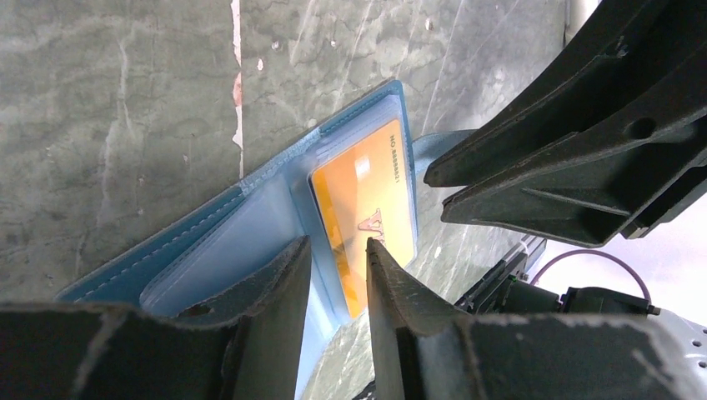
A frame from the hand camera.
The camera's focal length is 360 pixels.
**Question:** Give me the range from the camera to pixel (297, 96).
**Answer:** 5.3 inches.

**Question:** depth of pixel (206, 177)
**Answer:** 4.5 inches.

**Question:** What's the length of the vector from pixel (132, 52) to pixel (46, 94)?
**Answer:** 0.9 inches.

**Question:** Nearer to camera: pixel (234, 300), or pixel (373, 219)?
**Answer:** Pixel (234, 300).

